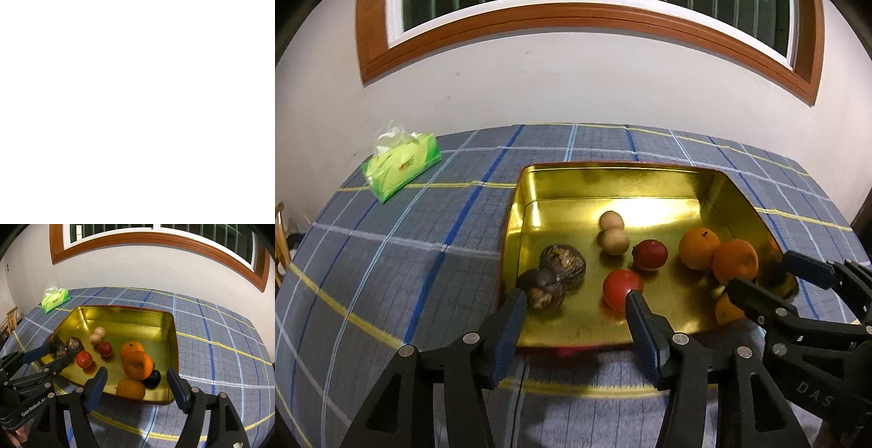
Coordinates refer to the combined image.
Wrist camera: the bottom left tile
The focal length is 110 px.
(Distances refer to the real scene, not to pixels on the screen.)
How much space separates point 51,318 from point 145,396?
1.322ft

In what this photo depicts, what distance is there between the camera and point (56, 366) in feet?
0.344

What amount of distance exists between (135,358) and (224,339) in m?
0.281

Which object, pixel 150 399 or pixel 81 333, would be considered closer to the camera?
pixel 150 399

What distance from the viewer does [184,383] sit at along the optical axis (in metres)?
0.081

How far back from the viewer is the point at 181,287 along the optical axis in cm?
47.1

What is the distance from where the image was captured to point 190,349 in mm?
209

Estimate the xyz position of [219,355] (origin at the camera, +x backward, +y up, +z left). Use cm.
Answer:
(-19.7, -3.4, -19.8)

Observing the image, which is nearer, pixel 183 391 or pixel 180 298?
pixel 183 391

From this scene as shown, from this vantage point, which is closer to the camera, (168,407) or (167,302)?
(168,407)

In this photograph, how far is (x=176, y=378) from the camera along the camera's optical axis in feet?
0.290

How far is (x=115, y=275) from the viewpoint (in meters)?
0.506

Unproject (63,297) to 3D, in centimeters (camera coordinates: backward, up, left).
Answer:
(-34.6, 18.7, 31.8)

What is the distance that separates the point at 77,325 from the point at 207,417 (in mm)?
355

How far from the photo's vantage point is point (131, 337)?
228 millimetres

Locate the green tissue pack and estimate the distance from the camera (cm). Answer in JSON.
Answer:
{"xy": [56, 300], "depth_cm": 32.5}

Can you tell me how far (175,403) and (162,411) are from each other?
0.025 metres

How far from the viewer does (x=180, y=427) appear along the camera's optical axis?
0.110 m
